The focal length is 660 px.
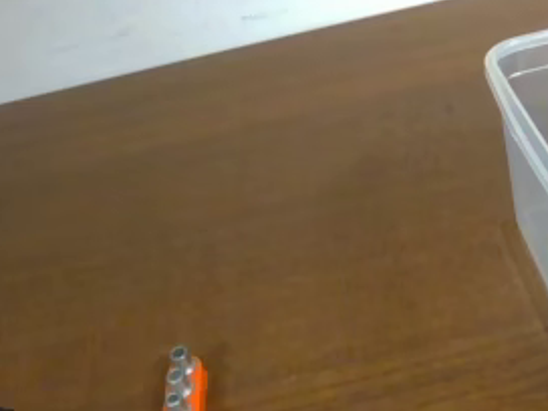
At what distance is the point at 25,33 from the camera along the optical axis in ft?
1.994

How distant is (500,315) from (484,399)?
46 mm

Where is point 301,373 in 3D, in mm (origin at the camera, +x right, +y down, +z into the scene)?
(13, 77, 301)

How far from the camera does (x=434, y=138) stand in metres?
0.419

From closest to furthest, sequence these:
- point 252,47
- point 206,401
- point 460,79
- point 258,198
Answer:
point 206,401 → point 258,198 → point 460,79 → point 252,47

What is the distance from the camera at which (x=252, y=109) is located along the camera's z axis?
51.1 cm

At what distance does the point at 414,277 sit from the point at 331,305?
0.045 m

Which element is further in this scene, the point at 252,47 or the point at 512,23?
the point at 252,47

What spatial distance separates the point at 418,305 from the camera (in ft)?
1.031

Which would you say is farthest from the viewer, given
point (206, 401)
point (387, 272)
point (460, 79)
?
point (460, 79)

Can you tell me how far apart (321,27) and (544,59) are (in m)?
0.341

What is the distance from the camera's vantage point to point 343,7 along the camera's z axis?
0.592 metres

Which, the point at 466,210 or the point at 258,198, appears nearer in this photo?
the point at 466,210

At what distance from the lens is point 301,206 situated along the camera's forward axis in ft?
1.313

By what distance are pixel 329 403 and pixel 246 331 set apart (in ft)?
0.212

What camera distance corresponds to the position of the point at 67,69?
62.7 centimetres

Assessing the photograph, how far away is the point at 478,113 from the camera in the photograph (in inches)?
16.88

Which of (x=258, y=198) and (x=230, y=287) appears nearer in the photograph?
(x=230, y=287)

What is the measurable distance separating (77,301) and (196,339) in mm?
88

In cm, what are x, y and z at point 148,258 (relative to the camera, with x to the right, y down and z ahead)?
(-7.4, 3.2, 39.9)

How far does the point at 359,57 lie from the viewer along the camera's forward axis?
1.760 ft

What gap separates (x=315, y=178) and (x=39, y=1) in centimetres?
33.0

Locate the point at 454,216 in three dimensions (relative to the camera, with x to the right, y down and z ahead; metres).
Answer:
(0.101, 0.006, 0.357)
